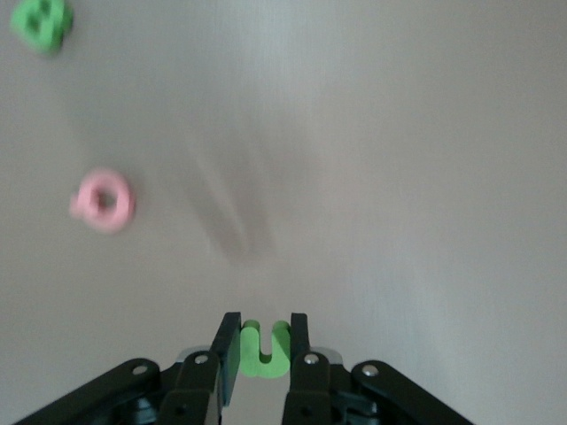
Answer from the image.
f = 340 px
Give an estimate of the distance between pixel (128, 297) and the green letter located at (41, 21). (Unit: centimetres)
17.7 centimetres
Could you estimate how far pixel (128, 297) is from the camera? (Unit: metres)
0.234 metres
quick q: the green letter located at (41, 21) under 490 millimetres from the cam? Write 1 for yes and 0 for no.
1
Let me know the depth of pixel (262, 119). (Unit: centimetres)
21.0 centimetres
